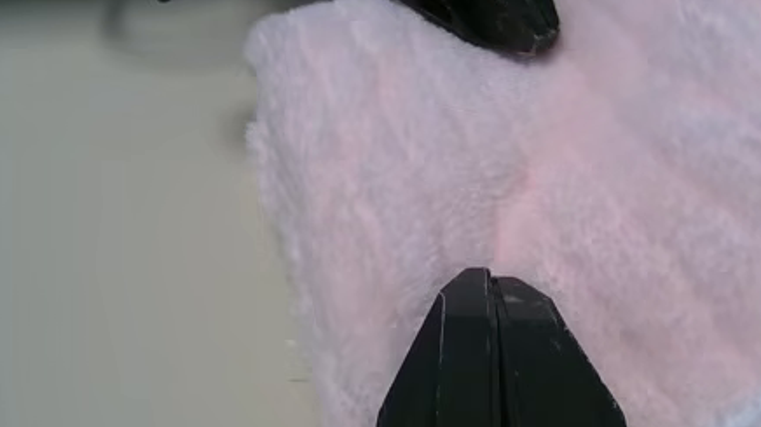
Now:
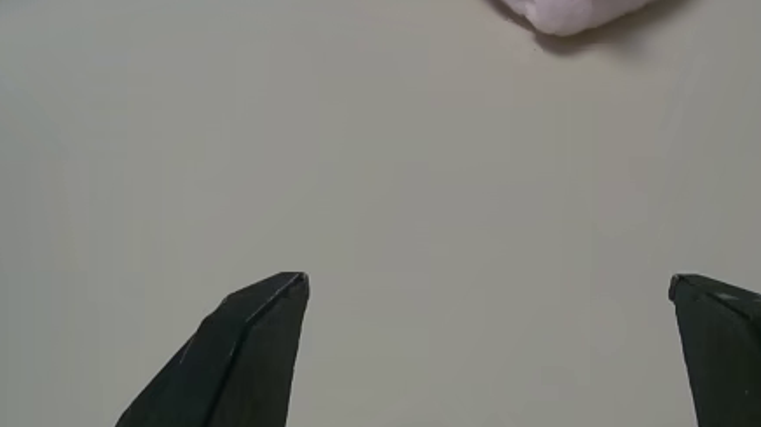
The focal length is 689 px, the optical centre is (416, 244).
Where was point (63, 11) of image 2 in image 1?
[8, 90]
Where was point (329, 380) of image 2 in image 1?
out of view
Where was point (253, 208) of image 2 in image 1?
out of view
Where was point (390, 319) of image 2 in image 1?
out of view
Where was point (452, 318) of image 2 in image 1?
out of view
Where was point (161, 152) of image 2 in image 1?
[78, 362]
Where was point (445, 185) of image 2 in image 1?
out of view
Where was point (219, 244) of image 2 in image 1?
out of view
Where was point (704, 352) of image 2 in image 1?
on the gripper
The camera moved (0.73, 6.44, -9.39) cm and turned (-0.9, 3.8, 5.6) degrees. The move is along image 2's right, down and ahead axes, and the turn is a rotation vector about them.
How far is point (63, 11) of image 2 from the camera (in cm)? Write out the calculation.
Match in image 1: (8, 90)
Lens distortion: small
Without the rotation = (8, 90) rotated by (0.9, -3.8, -5.6) degrees = (-72, 116)
Shift in x = -72 - 63 = -135 px
Pixels from centre = -72 - 416 = -488 px
Depth = (focal length * move right - pixels from centre * move ahead) / shift = (689 * 0.73 - (-488) * (-9.39)) / (-135) = (502.97 - 4582.32) / (-135) = -4079.35 / (-135) = 30.2 cm
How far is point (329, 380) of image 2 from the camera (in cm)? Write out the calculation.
Match in image 1: out of view, so can't triangulate
Depth ~ 18.4 cm
